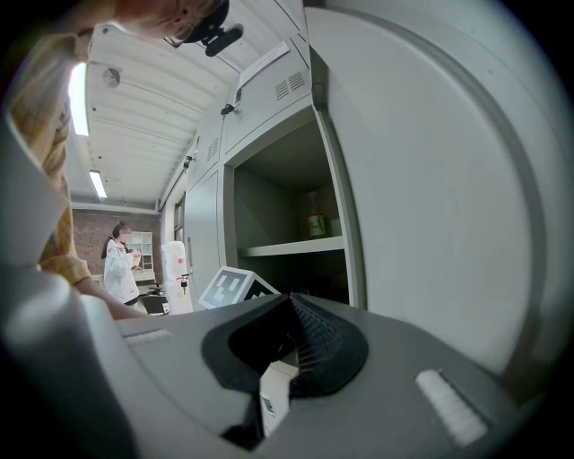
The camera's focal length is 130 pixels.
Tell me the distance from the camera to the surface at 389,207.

Somewhere near 8.8 cm.

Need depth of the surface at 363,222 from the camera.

It's 12.8 cm away.

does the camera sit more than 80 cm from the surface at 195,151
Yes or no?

No.

